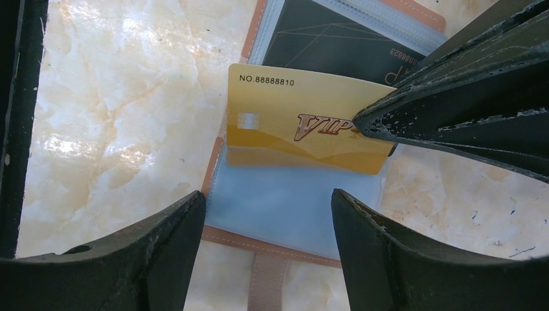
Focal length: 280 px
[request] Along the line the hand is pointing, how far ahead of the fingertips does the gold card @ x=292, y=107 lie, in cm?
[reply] Roughly 2.2 centimetres.
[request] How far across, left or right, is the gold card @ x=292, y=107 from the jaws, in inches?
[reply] Right: 0.5 inches.
